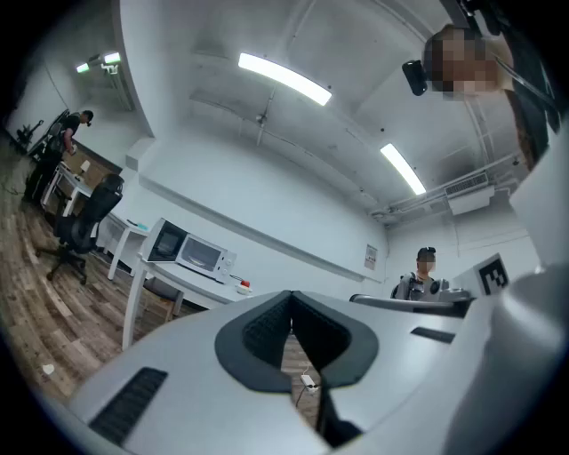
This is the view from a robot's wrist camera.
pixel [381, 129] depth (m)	1.62
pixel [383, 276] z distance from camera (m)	2.91
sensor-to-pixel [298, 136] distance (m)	2.23
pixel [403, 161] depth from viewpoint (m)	1.44
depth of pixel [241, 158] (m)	2.21
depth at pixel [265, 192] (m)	2.24
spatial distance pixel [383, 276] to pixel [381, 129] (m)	3.31
